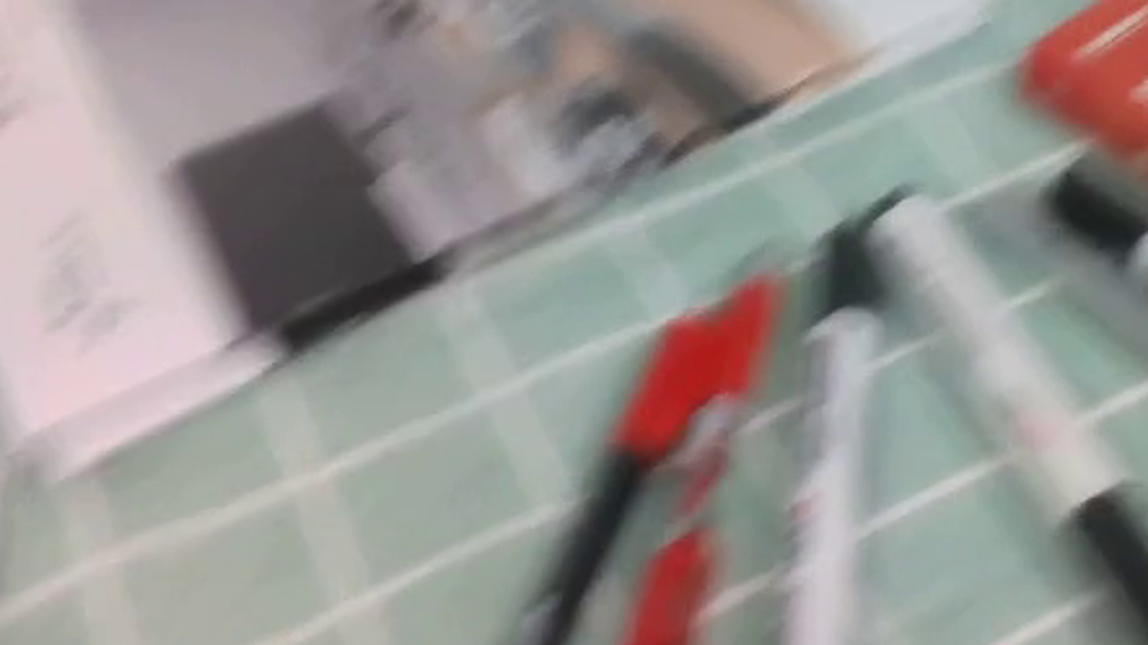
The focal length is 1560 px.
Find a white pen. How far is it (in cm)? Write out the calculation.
Position in the image: (1079, 483)
Opposite edges: (1003, 446), (1067, 402)
Size in pixels = sqrt((1067 - 1003)^2 + (446 - 402)^2) = 78 px
Real size ≈ 1.9 cm
Depth = focal length * real size / size in pixels = 1560 * 1.9 / 78 = 38.0 cm
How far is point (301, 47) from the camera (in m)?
0.483
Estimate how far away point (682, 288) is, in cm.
41.6
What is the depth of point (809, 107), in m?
0.469
